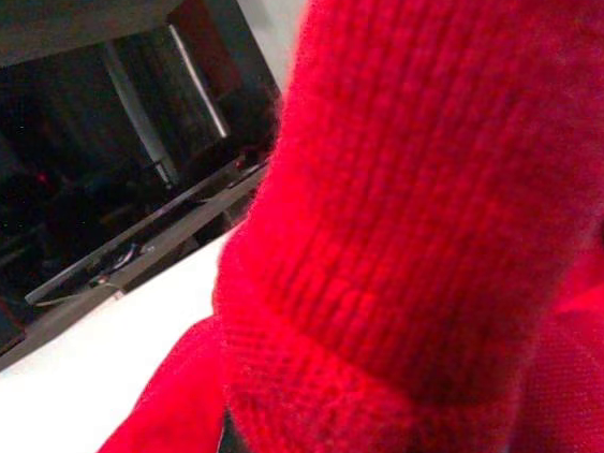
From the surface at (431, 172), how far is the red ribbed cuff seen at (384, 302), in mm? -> 24
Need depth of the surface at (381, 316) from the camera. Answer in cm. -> 8
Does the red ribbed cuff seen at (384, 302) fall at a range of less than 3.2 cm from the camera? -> No.
